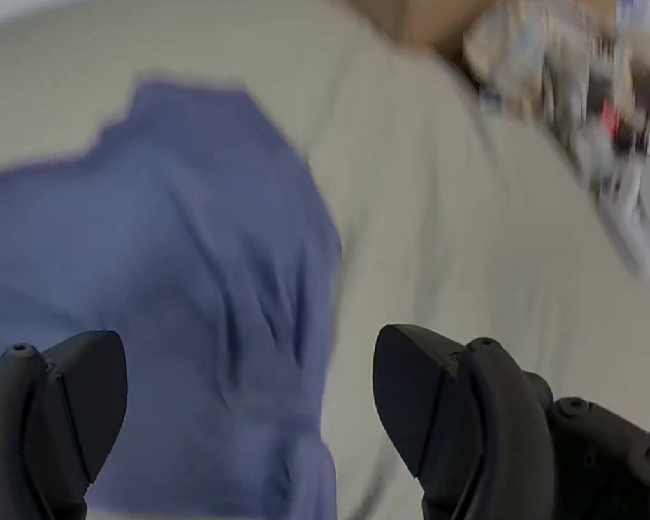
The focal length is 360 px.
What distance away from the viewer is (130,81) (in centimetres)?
40.9

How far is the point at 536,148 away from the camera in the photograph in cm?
40.2

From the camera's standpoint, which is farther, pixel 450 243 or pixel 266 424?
pixel 450 243

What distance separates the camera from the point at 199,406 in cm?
23.2

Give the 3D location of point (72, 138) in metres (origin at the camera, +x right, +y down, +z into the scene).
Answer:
(-0.304, -0.135, 0.346)

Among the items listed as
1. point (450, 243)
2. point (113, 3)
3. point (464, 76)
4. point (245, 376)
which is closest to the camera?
point (245, 376)

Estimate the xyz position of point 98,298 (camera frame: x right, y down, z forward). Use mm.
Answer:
(-181, 40, 258)

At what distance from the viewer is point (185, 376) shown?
0.242 meters

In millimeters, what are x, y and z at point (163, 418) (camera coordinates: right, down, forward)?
(-104, 116, 224)

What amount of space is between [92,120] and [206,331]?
31.8 cm

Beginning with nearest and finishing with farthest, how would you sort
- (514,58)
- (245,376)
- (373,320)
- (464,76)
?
1. (245,376)
2. (373,320)
3. (514,58)
4. (464,76)

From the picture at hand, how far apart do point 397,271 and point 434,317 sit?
50 mm

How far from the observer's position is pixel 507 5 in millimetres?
400

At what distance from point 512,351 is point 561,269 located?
0.106 m

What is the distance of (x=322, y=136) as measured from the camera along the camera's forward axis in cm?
37.8

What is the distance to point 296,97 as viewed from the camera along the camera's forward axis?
41.1 centimetres

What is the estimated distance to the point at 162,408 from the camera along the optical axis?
0.227 meters

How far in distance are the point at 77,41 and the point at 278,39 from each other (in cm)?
40.1

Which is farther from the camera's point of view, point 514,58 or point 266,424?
point 514,58

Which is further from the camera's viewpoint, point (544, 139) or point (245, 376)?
point (544, 139)

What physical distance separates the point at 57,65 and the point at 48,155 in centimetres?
25.8

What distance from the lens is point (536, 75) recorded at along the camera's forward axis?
409 mm

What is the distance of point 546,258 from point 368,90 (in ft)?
0.956
